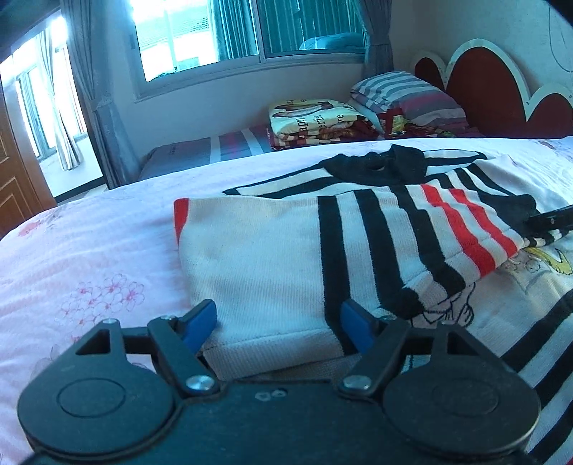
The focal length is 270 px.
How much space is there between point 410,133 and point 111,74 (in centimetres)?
180.9

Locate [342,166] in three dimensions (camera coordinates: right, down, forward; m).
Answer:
(0.077, -0.097, 0.315)

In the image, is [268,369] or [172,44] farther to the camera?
[172,44]

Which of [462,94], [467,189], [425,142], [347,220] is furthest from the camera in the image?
[462,94]

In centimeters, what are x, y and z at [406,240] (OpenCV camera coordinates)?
(9.4, -0.3, 18.4)

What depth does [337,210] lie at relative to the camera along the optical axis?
0.770 ft

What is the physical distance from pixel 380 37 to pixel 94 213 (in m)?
2.004

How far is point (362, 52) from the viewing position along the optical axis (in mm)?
1483

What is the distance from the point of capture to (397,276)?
0.539 feet

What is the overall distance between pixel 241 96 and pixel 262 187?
1.532 metres

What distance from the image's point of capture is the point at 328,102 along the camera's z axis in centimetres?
135.3

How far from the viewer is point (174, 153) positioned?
1419 millimetres

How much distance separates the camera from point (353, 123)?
110.4 cm

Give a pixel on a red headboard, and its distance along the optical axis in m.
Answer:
(483,92), 1.016 m

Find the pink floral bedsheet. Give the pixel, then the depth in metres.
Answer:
(71, 257), 0.246 metres

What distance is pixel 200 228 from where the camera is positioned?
0.232 metres

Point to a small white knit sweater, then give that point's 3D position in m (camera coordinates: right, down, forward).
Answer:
[272, 250], at (-0.006, 0.004, 0.206)

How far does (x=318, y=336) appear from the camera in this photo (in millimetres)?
137

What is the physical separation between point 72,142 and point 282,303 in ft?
12.104

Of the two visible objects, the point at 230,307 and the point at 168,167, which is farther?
the point at 168,167

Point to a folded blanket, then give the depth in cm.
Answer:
(315,117), 114.3 cm
